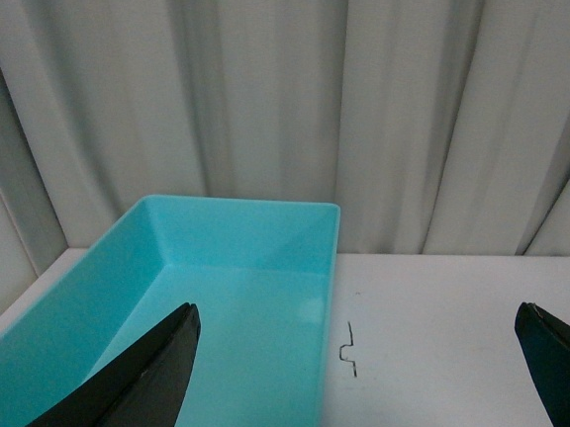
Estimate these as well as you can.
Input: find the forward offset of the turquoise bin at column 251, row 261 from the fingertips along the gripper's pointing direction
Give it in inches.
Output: 13.3
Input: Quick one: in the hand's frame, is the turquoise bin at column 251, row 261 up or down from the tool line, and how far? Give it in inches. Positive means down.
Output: 8.9
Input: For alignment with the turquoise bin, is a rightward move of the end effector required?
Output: nope
